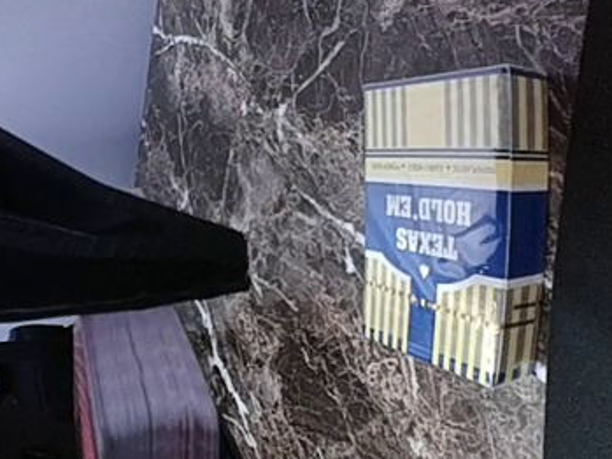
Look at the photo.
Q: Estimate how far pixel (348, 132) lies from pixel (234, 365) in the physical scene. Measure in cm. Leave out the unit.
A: 18.2
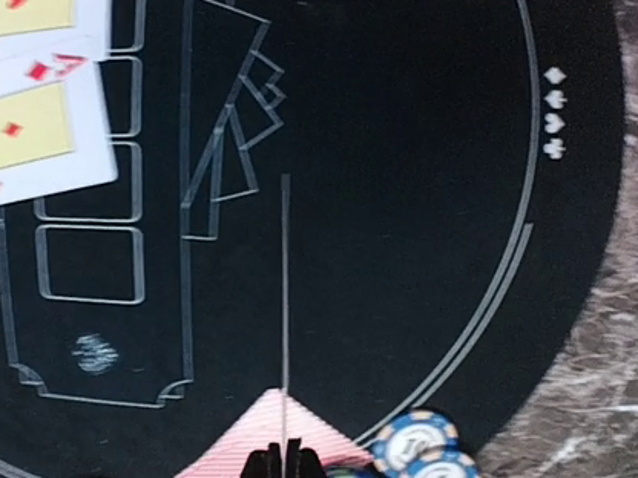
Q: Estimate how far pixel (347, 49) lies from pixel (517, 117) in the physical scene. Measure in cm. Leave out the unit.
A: 8.0
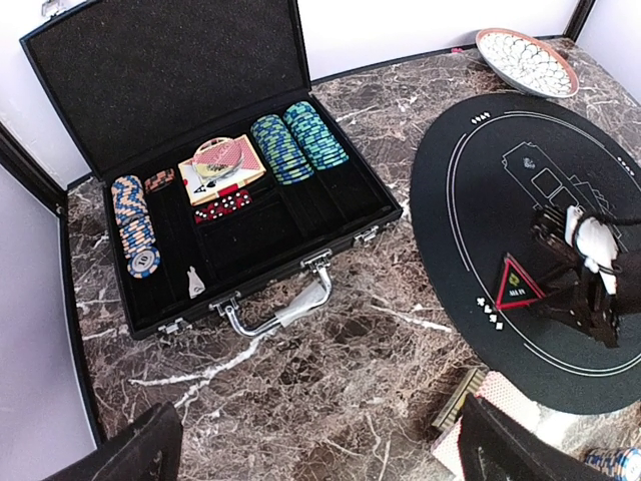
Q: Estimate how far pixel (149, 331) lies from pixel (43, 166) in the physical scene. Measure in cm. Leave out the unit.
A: 32.3
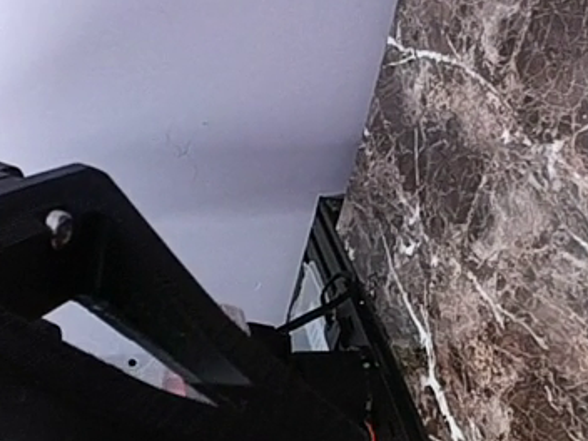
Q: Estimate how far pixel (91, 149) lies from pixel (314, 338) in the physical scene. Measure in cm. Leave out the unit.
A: 28.0
